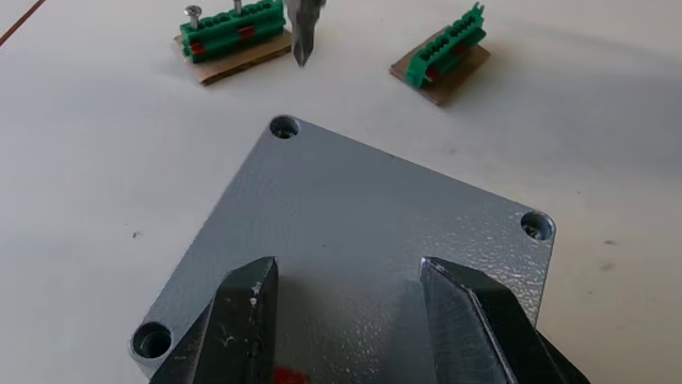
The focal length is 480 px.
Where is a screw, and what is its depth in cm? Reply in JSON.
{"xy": [192, 10], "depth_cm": 19.6}
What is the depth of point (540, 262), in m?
0.108
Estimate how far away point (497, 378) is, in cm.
6.4
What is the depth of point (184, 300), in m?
0.102
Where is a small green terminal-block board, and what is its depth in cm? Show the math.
Pixel: (221, 35)
Edge pixels: (228, 11), (240, 48)
Size in pixels = √((240 - 228)² + (48 - 11)²) = 39 px
Real size ≈ 1.6 cm
Distance from the camera = focal length × real size / size in pixels = 480 × 1.6 / 39 = 19.7 cm
